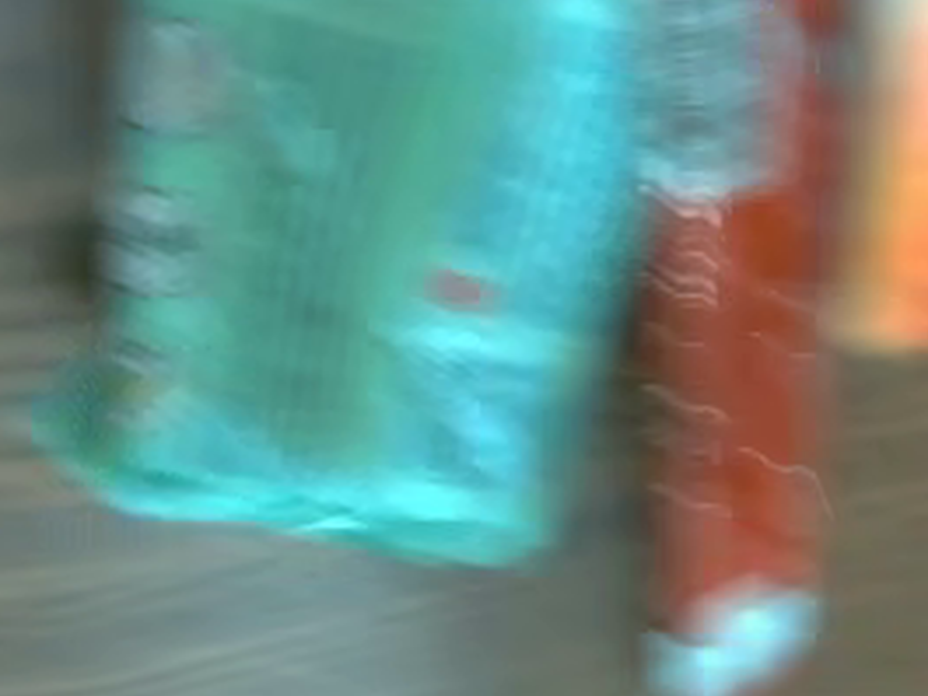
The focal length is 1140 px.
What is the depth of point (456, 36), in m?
0.135
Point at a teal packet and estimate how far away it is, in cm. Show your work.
Location: (365, 197)
Endpoints: (116, 137), (625, 236)
Apparent span = √((625 − 116)² + (236 − 137)²) = 519 px
Physical span ≈ 6.7 cm
Depth = focal length × physical span / apparent span = 1140 × 6.7 / 519 = 14.7 cm
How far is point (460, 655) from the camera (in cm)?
21.8
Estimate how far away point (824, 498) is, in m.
0.208
